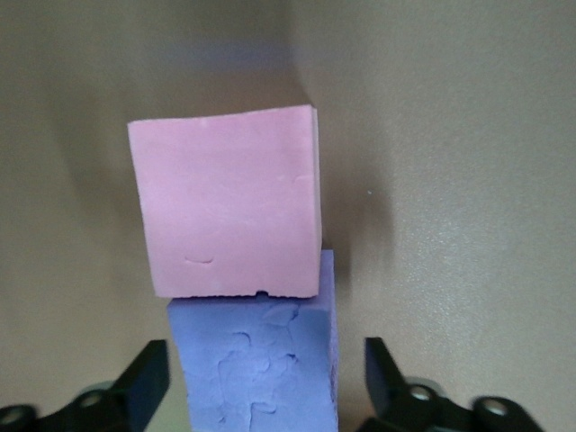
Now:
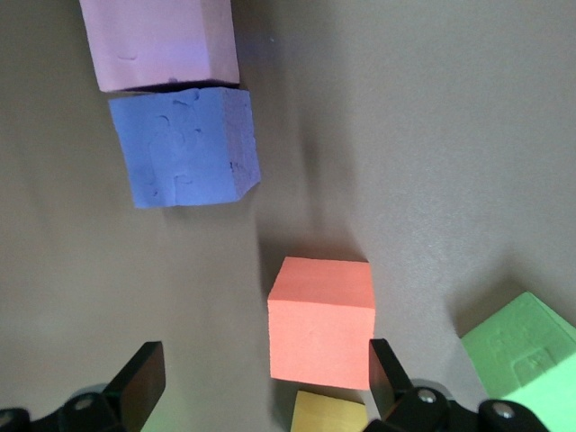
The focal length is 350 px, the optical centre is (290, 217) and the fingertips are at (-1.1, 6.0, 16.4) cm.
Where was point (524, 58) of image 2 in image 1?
out of view
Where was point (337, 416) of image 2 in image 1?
out of view
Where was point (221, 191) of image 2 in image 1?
[317, 427]
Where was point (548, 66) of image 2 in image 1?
out of view
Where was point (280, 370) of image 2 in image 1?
out of view
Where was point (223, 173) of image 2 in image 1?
[322, 407]
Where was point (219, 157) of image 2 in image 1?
[317, 389]
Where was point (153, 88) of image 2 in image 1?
[231, 298]
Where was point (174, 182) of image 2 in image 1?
[250, 409]
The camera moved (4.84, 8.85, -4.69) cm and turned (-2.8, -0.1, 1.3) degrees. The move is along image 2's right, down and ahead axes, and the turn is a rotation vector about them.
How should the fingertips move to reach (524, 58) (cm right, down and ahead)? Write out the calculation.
Match in image 1: out of view, so can't triangulate
Estimated depth ≈ 19.7 cm
Right of the camera ≈ 13.4 cm
Down from the camera ≈ -9.1 cm
From the fingertips = (right, down, depth) - fingertips = (13.4, -9.1, 19.7) - (-1.1, 6.0, 16.4) = (14.5, -15.1, 3.3) cm
Between the fingers? no
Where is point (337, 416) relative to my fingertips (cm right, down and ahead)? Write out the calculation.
Match in image 1: out of view, so can't triangulate
Estimated depth ≈ 27.7 cm
Right of the camera ≈ 3.8 cm
Down from the camera ≈ 15.9 cm
From the fingertips = (right, down, depth) - fingertips = (3.8, 15.9, 27.7) - (-1.1, 6.0, 16.4) = (4.9, 9.9, 11.3) cm
Between the fingers? no
